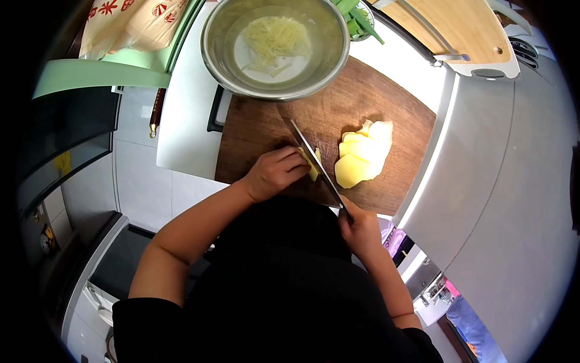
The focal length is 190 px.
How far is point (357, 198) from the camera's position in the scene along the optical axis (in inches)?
15.80

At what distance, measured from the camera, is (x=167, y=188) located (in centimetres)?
106.3

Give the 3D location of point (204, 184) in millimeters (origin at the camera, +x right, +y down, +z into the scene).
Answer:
(-692, -27, 1201)

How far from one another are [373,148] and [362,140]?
2.7 centimetres

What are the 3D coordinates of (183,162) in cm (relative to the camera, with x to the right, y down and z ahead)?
(-22.7, -4.8, 30.1)

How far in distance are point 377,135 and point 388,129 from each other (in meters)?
0.028

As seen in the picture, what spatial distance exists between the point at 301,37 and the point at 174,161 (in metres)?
0.321

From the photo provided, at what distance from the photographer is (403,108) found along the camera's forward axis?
32.7 centimetres

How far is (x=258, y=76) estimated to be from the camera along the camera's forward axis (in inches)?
9.81

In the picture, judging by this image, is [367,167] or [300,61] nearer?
[300,61]

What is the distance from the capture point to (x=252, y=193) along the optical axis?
0.960 feet

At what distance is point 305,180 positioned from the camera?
35.1 cm

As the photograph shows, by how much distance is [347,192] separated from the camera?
0.387 metres

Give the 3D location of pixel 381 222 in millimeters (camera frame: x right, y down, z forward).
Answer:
(338, 145, 727)

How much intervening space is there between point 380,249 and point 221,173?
1.013 ft

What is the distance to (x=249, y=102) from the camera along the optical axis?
0.884 ft

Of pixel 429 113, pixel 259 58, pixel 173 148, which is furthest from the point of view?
pixel 429 113

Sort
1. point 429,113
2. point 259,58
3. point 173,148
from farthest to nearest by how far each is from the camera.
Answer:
point 429,113
point 173,148
point 259,58

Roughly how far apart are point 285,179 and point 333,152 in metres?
0.119

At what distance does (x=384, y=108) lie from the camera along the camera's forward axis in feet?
1.051

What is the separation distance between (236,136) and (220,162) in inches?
2.23

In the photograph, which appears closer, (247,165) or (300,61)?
(300,61)
